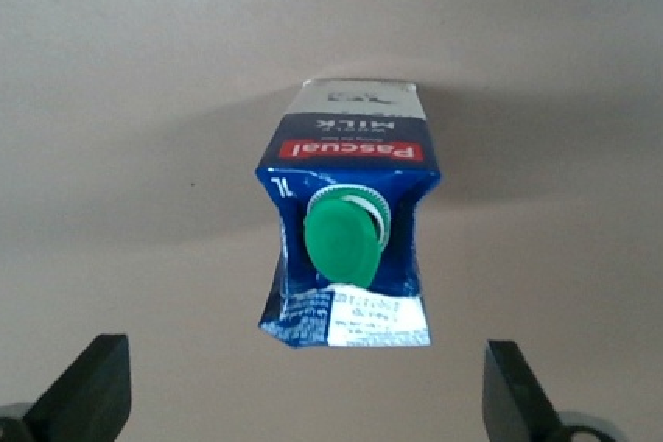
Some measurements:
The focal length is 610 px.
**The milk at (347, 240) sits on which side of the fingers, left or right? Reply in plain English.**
The side of the gripper that the milk at (347, 240) is on is the right.

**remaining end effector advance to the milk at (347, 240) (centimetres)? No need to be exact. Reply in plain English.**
The forward offset of the milk at (347, 240) from the gripper's fingertips along the tool axis is 5 cm.

